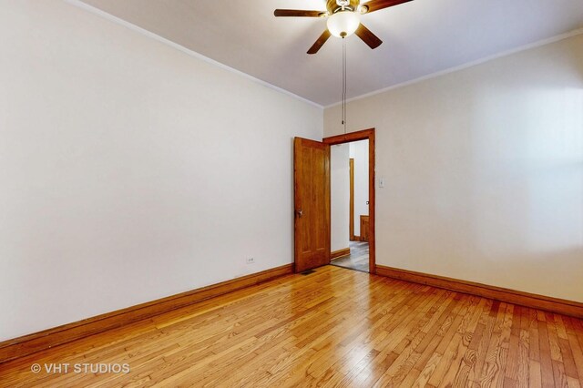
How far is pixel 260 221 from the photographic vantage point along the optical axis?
3619 millimetres

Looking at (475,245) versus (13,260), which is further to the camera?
(475,245)

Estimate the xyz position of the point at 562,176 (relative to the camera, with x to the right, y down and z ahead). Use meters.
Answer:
(2.75, -0.18, 2.60)

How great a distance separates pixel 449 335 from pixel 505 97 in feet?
8.69

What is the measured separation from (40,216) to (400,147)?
13.3 ft

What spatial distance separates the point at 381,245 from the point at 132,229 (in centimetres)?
326

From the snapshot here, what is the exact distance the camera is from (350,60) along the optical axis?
3.05 meters

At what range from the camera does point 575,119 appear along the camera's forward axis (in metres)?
2.54

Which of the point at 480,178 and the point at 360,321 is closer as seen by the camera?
the point at 360,321

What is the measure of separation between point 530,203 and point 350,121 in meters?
2.57

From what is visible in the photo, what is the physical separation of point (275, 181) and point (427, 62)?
8.09ft

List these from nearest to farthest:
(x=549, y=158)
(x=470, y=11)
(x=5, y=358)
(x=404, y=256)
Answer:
(x=5, y=358), (x=470, y=11), (x=549, y=158), (x=404, y=256)

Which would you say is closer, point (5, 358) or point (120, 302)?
point (5, 358)

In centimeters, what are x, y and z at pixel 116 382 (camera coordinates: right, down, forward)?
(-113, 121, 165)

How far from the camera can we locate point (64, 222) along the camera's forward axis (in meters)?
2.10

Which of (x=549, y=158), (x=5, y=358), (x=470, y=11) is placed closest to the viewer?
(x=5, y=358)

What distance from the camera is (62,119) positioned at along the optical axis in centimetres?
210

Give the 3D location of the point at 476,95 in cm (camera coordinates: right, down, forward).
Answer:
(224, -120, 310)

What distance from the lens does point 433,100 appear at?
3441mm

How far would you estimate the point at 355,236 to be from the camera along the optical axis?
6723 millimetres

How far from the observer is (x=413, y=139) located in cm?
362

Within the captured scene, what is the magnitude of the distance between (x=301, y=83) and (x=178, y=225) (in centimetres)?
254

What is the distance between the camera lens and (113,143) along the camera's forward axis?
2.35 metres
